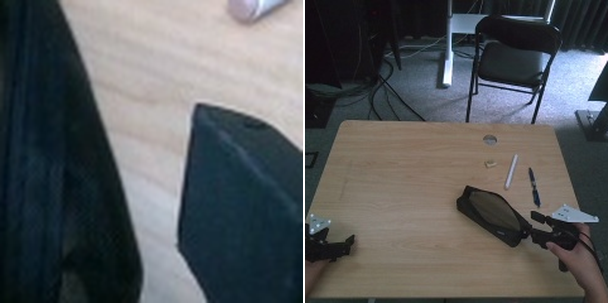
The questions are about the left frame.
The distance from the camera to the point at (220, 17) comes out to 0.255 m.
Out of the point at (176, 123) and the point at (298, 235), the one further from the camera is the point at (176, 123).
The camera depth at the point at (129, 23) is 0.252 m.
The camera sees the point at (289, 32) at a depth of 0.251 m.
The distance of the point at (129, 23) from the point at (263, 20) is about 0.046 m.
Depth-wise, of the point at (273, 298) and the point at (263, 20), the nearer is the point at (273, 298).
